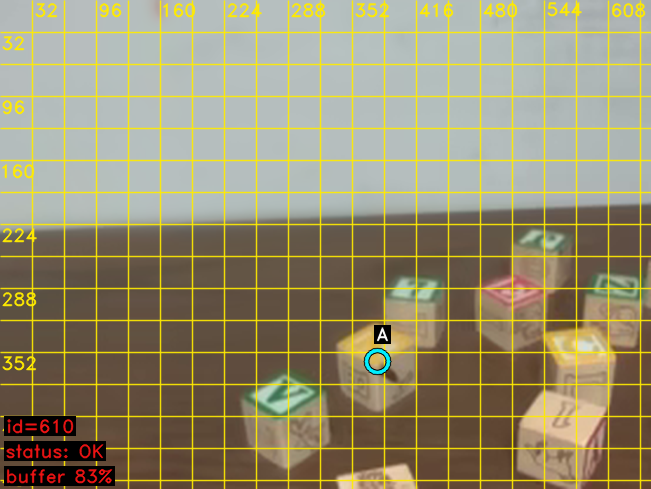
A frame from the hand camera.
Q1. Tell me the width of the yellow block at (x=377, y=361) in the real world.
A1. Around 0.040 metres across.

